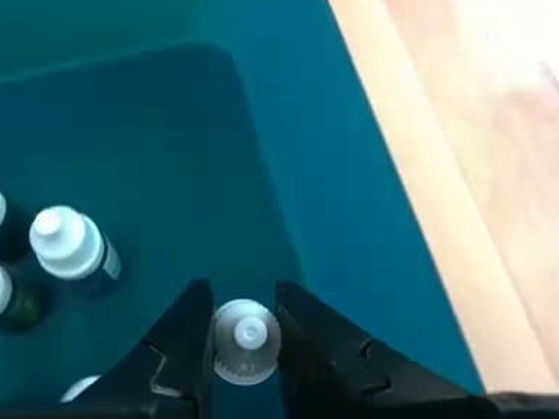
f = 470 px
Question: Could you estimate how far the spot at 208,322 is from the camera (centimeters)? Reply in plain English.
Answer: The spot at 208,322 is at a depth of 8.0 cm.

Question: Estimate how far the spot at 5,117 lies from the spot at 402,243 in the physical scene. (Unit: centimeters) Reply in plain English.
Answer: The actual distance between the spot at 402,243 and the spot at 5,117 is close to 14.7 cm.

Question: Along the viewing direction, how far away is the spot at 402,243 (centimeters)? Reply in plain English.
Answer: The distance from the camera to the spot at 402,243 is 10.7 cm.

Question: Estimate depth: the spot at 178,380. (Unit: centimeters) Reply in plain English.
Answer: The spot at 178,380 has a depth from the camera of 6.1 cm.

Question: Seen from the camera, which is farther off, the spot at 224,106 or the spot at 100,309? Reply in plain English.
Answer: Of the two, the spot at 224,106 and the spot at 100,309, the farther is the spot at 224,106.

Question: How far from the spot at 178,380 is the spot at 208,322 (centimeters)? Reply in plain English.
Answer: The Euclidean distance from the spot at 208,322 to the spot at 178,380 measures 2.0 cm.

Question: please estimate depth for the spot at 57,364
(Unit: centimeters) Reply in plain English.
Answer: The spot at 57,364 appears at a camera distance of 13.8 cm.

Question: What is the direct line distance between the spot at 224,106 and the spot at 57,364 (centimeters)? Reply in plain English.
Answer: The actual distance between the spot at 224,106 and the spot at 57,364 is close to 10.8 cm.

